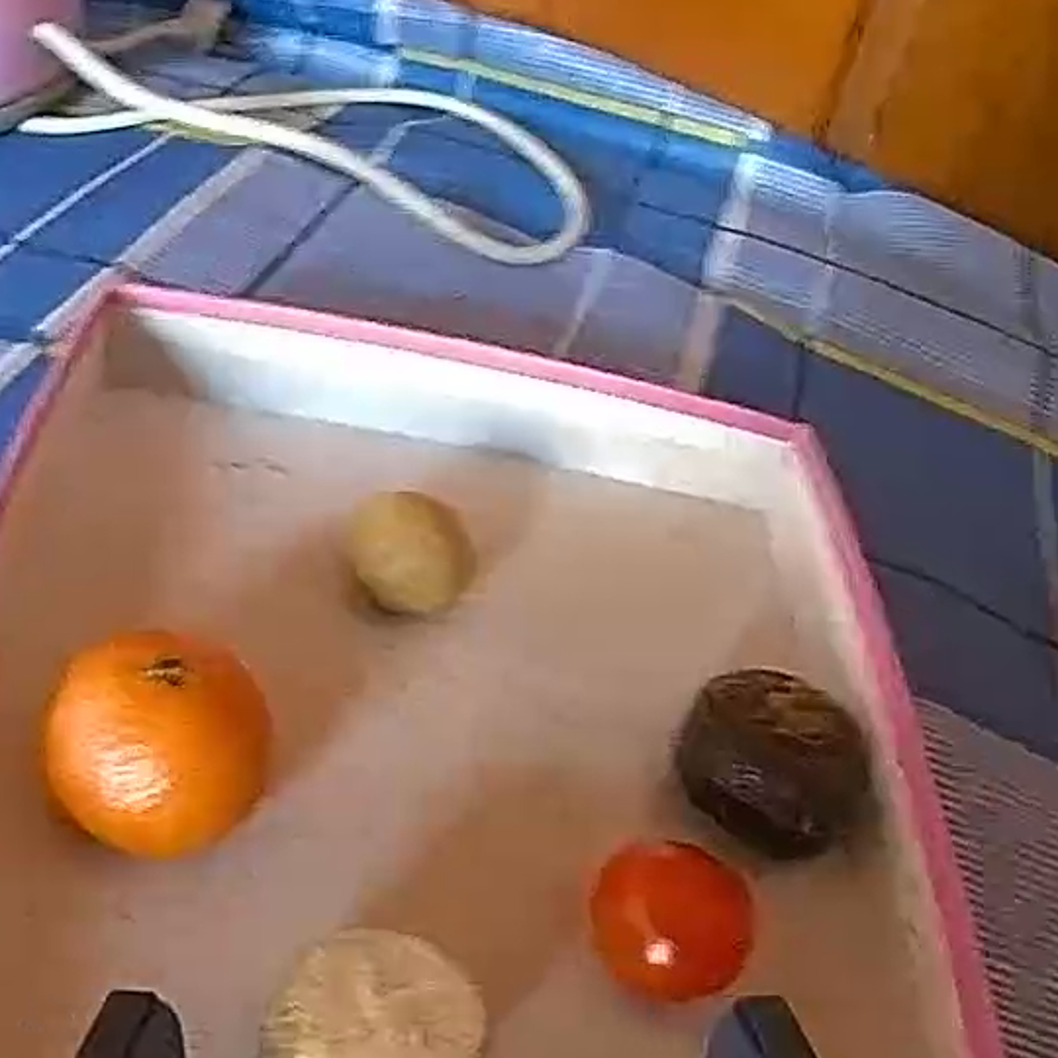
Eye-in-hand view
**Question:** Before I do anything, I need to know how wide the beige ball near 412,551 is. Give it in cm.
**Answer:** Approximately 2.7 centimetres.

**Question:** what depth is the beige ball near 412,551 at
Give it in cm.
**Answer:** Its depth is about 25.3 centimetres.

